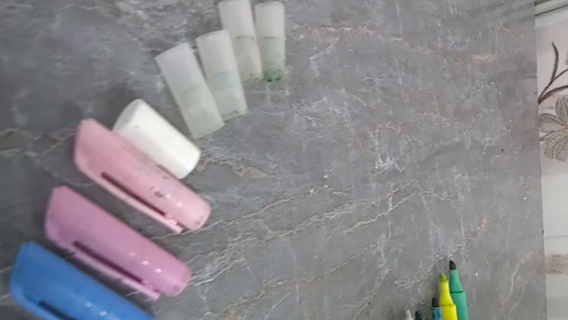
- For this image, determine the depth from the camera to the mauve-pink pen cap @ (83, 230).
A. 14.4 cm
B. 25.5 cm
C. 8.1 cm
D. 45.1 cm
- A. 14.4 cm
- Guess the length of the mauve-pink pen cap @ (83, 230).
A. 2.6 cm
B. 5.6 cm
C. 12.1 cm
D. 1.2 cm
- B. 5.6 cm
